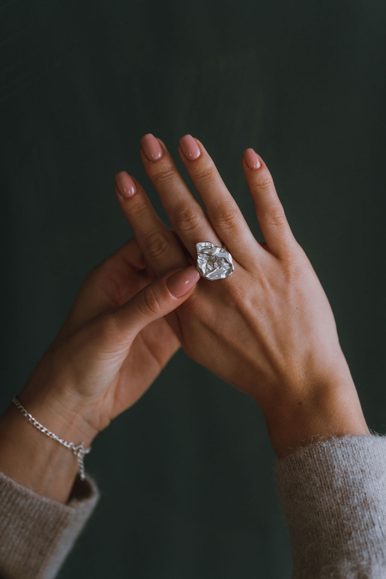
To grasp the silver ring at column 213, row 261, the gripper must open about 19 mm.
The estimated depth of the silver ring at column 213, row 261 from the camera is 350 mm.
